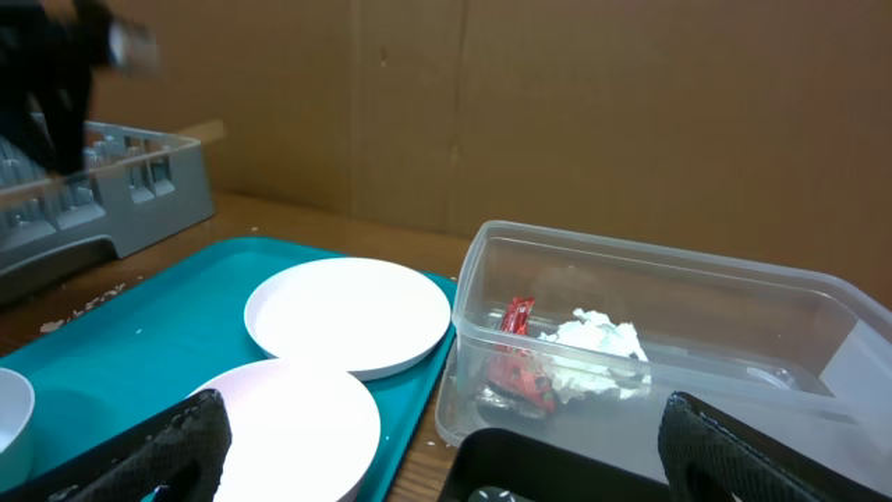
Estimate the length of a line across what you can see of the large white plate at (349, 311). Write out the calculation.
Physical span ~ 18.2 cm
Edges: (257, 290), (441, 338)
Span in the image = sqrt((441 - 257)**2 + (338 - 290)**2) = 190 px
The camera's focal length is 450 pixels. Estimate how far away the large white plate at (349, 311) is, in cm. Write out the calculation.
Distance from the camera = focal length * physical span / span in the image = 450 * 18.2 / 190 = 43.1 cm
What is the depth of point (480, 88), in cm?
56.0
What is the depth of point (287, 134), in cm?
65.8
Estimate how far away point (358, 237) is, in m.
0.618
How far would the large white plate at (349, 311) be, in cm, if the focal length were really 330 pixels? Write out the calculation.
Distance from the camera = focal length * physical span / span in the image = 330 * 18.2 / 190 = 31.6 cm
